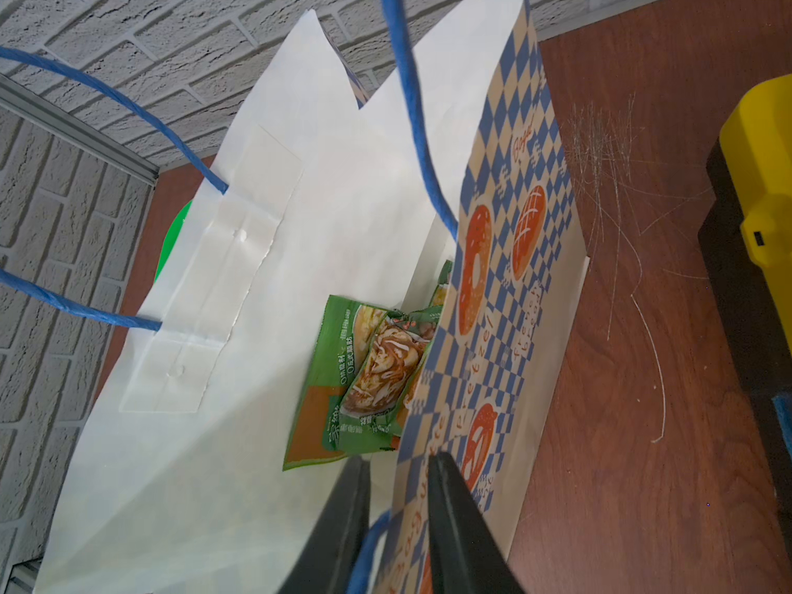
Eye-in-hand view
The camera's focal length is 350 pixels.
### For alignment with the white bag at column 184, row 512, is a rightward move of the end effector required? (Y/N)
N

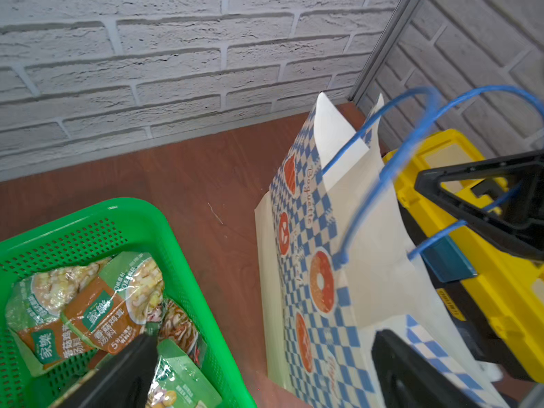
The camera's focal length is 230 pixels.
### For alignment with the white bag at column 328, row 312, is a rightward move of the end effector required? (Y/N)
Y

